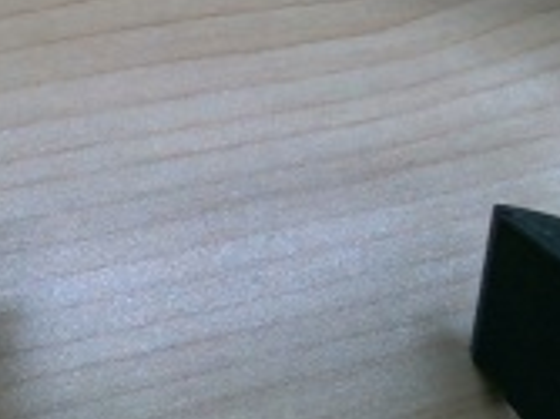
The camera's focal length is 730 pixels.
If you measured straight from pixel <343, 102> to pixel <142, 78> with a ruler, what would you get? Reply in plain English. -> The distance from pixel <343, 102> to pixel <142, 78> is 35 millimetres.
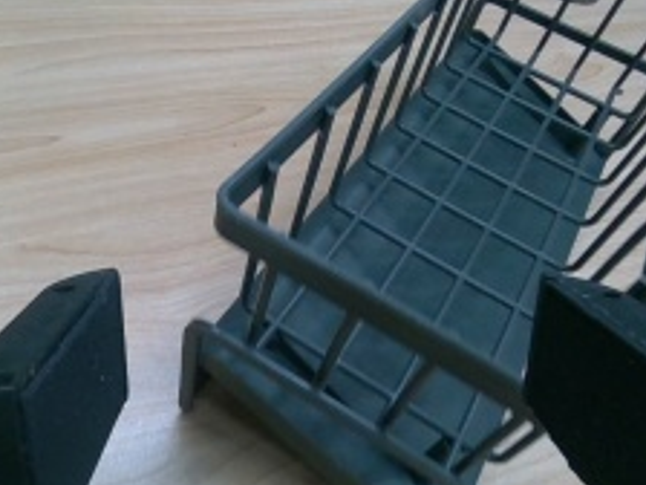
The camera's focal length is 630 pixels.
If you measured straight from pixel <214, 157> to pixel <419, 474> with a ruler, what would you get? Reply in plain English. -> The distance from pixel <214, 157> to pixel <419, 474> is 164 millimetres.
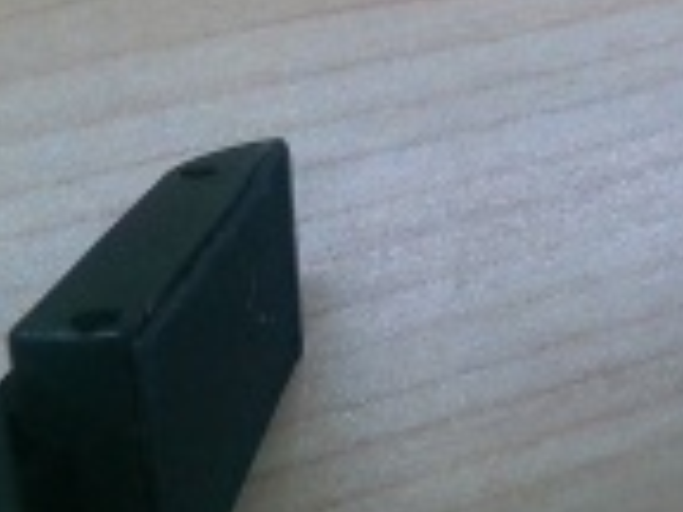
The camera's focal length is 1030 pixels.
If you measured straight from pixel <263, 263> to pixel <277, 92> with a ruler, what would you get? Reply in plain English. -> The distance from pixel <263, 263> to pixel <277, 92> is 41 millimetres.
